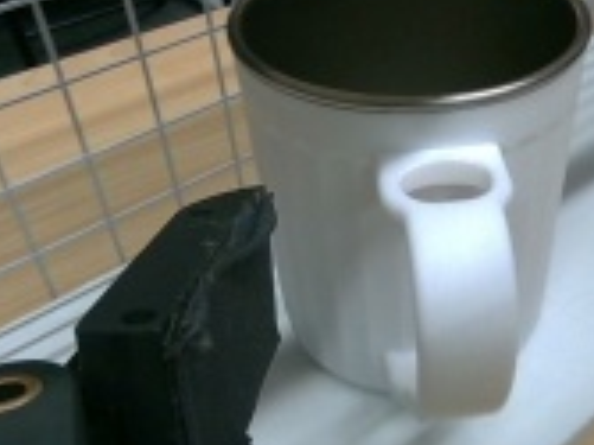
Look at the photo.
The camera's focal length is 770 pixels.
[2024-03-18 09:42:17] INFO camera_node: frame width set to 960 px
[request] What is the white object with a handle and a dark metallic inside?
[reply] A mug
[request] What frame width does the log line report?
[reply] The log line reports a frame width of 960 px.
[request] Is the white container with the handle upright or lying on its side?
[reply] Upright
[request] Pick the nearer of the mug at (403, 119) and point (293, 347).
[reply] Closer: the mug at (403, 119)
[request] How much more remote from the camera is point (158, 154) than point (538, 307)?
[reply] Close to 12.8 cm.
[request] What's the camera depth reading for point (87, 129)?
[reply] Around 37.7 cm.
[request] Compute the depth of point (33, 325) in camera coordinates.
[reply] 26.2 cm.
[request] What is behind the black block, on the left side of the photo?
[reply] A wire grid
